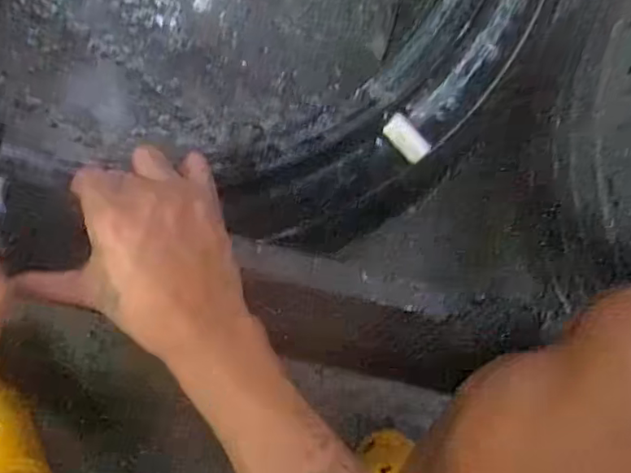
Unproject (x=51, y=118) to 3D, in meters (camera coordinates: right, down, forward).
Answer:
(-0.279, -0.125, 0.616)

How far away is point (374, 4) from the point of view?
2.231ft

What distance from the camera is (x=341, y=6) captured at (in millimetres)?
678

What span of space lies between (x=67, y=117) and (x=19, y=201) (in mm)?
169

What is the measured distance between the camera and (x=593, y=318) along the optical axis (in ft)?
1.160

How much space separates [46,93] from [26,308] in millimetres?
229

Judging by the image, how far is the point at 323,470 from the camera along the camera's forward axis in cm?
29.1

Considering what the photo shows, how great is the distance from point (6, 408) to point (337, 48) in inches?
19.92

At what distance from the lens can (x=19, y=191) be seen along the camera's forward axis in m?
0.484

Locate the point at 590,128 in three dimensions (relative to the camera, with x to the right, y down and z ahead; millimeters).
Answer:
(242, -95, 536)

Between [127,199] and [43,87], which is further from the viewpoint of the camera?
[43,87]

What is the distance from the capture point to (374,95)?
0.428 m

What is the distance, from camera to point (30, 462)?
54.6 cm

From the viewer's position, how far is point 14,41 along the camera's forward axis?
2.025 ft

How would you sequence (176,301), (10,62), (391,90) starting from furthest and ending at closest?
(10,62) → (391,90) → (176,301)

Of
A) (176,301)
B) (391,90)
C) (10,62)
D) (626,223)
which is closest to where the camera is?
(176,301)

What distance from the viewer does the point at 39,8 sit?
0.625 meters

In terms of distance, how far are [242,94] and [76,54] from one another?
184 mm

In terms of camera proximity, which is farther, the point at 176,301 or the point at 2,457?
the point at 2,457

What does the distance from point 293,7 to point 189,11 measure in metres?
0.116

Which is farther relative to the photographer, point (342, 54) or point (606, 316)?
point (342, 54)

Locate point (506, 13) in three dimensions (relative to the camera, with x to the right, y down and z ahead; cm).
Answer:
(14.1, -16.5, 44.7)

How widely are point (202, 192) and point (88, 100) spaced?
1.128 feet
